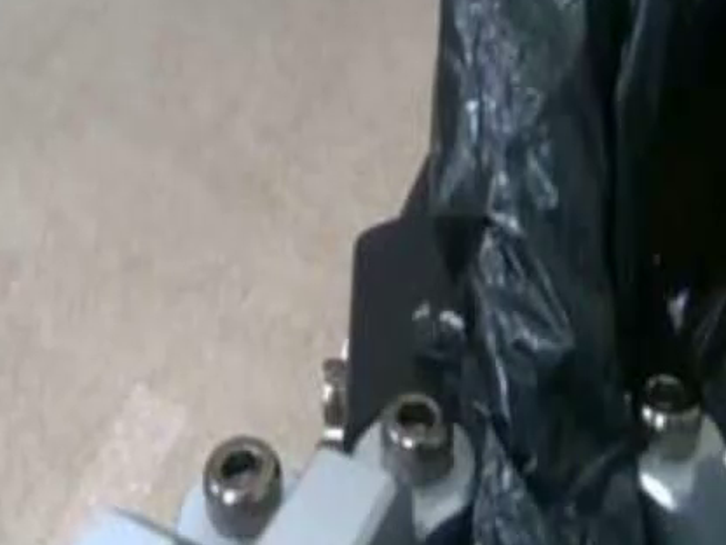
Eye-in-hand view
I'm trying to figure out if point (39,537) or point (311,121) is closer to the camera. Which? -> point (39,537)
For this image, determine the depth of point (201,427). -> 54.3 centimetres
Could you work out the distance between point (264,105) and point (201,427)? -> 20.0 centimetres
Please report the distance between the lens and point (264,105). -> 64.8 centimetres
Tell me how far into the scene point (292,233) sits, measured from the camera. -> 59.2 centimetres
